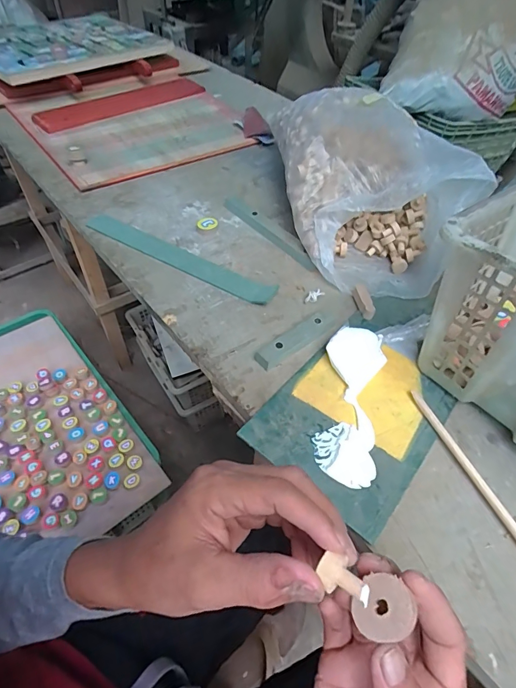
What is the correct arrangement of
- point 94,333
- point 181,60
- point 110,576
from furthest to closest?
1. point 94,333
2. point 181,60
3. point 110,576

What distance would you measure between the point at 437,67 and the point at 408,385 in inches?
39.02

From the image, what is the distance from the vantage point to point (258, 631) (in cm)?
82.5

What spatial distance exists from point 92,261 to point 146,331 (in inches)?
9.43

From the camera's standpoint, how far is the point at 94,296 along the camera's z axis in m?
1.096

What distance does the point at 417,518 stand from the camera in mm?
324

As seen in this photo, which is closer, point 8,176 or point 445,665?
point 445,665

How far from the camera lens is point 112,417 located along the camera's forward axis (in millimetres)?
847

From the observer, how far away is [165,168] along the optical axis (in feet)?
2.229

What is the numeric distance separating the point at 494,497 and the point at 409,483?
74 millimetres

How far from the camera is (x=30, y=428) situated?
2.684 feet

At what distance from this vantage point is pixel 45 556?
26.2cm

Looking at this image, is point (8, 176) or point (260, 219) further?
point (8, 176)

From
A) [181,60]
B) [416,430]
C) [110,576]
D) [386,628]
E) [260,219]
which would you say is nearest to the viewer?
[386,628]

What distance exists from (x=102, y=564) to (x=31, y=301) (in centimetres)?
153.6

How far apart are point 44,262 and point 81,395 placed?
99.0cm

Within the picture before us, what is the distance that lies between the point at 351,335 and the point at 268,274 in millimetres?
157

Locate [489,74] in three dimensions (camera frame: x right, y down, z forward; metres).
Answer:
(0.580, -0.675, 0.966)

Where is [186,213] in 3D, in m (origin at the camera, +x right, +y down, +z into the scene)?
(-0.109, -0.199, 0.588)

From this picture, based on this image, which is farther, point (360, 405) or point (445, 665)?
point (360, 405)

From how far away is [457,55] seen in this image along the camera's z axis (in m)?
0.963

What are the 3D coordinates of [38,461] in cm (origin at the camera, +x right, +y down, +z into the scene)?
(-43.9, 23.5, 77.1)

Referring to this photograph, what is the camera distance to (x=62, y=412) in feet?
2.782
